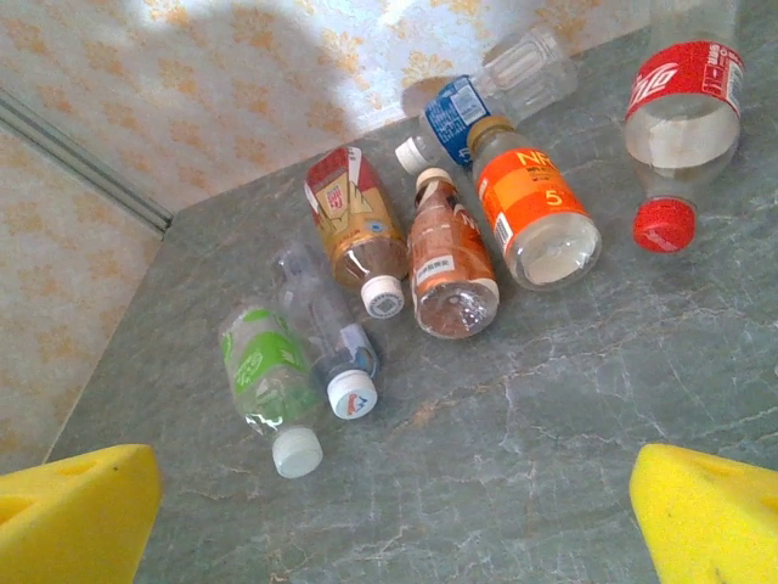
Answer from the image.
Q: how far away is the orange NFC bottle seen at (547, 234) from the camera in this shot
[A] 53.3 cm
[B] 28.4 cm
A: [B] 28.4 cm
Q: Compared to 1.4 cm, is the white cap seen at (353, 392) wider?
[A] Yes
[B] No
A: [A] Yes
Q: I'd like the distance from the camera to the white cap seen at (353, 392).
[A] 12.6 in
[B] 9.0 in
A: [A] 12.6 in
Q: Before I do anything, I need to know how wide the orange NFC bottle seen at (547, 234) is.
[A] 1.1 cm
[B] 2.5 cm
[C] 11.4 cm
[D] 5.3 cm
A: [D] 5.3 cm
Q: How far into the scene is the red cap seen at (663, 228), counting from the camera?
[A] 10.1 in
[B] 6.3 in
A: [A] 10.1 in
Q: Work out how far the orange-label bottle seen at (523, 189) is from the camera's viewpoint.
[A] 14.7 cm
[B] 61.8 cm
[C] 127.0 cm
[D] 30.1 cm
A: [D] 30.1 cm
